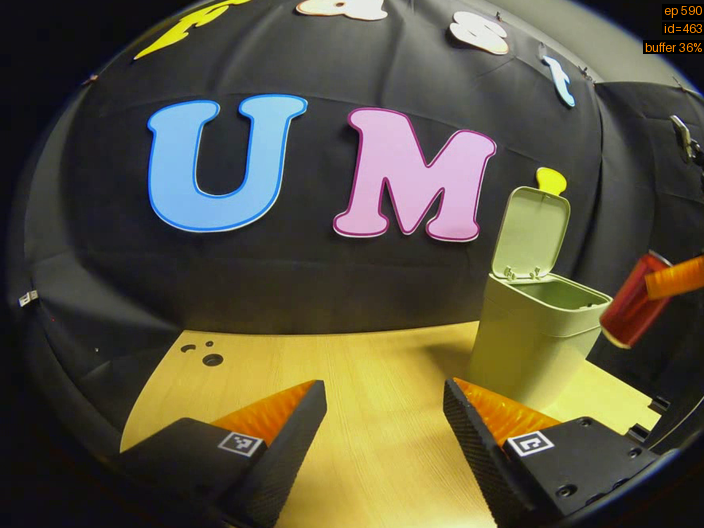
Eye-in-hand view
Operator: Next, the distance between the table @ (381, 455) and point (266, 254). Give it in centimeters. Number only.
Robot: 46.5
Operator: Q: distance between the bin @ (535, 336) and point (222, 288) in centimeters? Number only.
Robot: 60.7
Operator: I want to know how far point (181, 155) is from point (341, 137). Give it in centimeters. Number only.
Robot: 31.1
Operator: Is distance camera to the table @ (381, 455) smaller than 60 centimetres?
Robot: Yes
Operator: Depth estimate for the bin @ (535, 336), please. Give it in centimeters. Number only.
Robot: 28.8
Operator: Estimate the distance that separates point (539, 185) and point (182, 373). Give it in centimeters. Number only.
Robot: 108.1
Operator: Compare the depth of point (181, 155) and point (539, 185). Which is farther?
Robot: point (539, 185)
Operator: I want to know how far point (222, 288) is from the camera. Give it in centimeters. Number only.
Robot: 52.0
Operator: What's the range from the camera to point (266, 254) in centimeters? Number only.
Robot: 49.7
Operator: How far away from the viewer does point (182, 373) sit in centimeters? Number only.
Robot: 43.5
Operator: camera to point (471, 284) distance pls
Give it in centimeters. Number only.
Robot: 64.3
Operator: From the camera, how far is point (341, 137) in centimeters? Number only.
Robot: 42.9
